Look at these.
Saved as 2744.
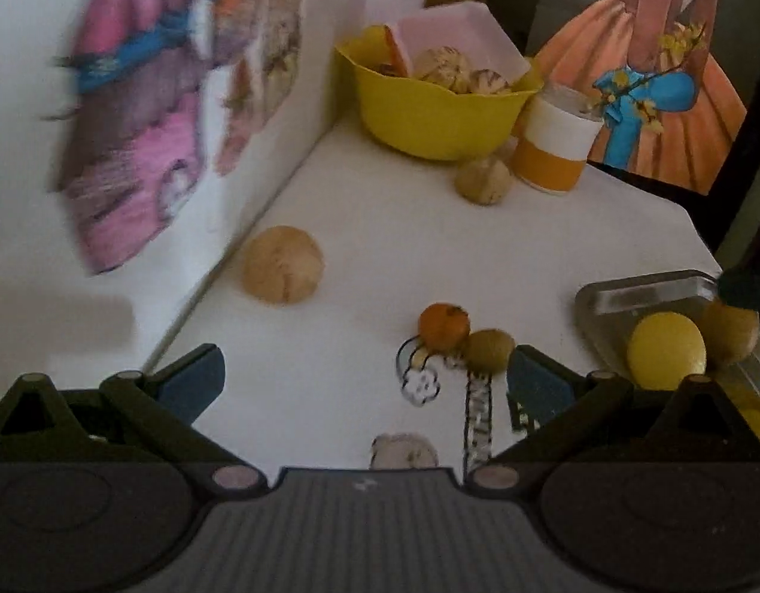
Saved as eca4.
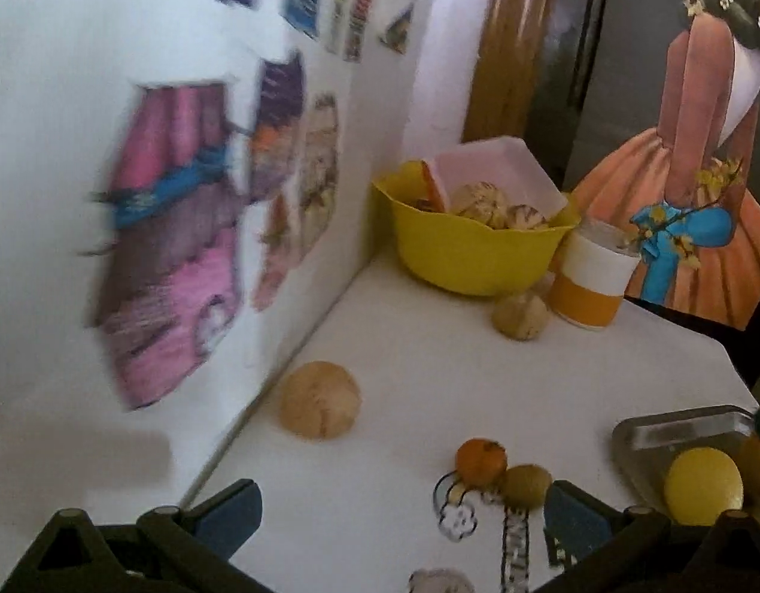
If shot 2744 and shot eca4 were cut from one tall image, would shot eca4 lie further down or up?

Up.

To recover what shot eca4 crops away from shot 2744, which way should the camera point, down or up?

Down.

